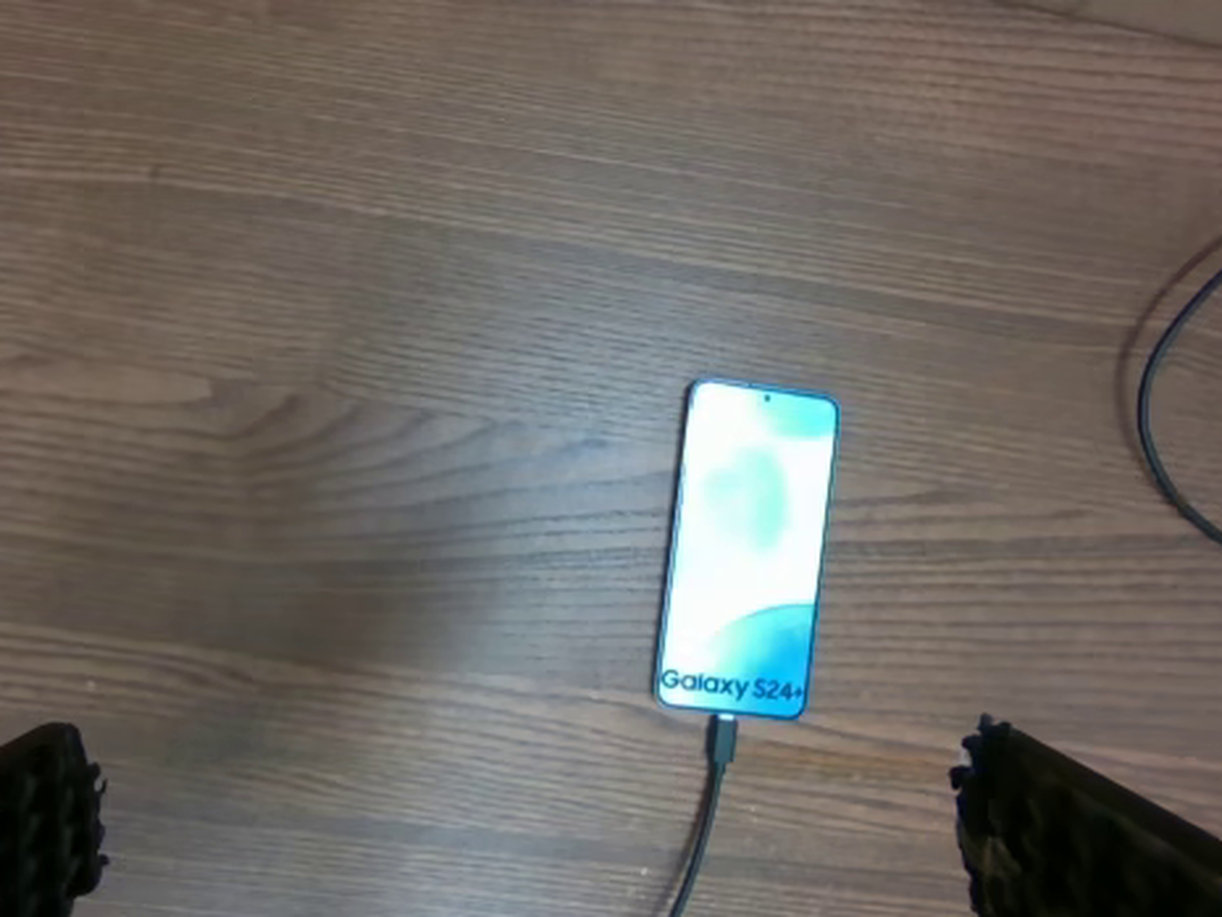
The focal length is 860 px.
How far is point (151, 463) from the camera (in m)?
0.391
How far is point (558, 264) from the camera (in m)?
0.412
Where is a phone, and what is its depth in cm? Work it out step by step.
Position in the image: (758, 445)
Endpoints: (728, 713), (766, 387)
Apparent size = √((766 - 728)² + (713 - 387)²) = 328 px
Actual size ≈ 15.8 cm
Distance = focal length · actual size / apparent size = 860 · 15.8 / 328 = 41.4 cm
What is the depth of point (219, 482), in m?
0.394
